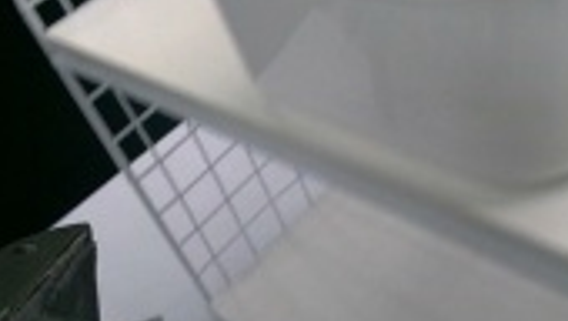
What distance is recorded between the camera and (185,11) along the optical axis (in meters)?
0.292

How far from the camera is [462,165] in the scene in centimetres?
17.0

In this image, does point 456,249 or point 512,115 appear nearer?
point 512,115

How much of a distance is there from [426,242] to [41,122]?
2.820 ft

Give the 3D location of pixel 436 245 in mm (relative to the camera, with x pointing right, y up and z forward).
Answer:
(86, -48, 405)

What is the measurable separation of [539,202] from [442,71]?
0.122 ft

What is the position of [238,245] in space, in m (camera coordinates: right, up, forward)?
(-0.029, -0.057, 0.480)

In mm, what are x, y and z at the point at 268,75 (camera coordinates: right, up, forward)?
(-4, 24, 209)

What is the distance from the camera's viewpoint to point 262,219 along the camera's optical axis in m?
0.488

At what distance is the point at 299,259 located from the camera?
17.02 inches

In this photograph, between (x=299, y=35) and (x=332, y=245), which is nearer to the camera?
(x=299, y=35)

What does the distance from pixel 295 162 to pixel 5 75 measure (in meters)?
0.974

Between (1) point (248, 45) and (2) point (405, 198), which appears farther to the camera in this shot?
(1) point (248, 45)

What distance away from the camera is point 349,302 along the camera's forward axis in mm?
395

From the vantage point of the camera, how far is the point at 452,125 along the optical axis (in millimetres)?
162

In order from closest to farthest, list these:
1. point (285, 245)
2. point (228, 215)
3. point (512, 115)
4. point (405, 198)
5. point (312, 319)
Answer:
point (512, 115) < point (405, 198) < point (312, 319) < point (285, 245) < point (228, 215)

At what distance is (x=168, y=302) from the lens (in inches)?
18.22

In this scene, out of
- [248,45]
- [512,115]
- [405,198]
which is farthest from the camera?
[248,45]

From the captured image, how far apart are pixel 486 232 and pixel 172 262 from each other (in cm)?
35.4

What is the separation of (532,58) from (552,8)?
0.011 m

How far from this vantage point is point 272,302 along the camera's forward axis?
16.30 inches

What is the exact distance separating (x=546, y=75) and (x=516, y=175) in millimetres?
28

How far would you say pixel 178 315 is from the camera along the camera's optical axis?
0.452 metres
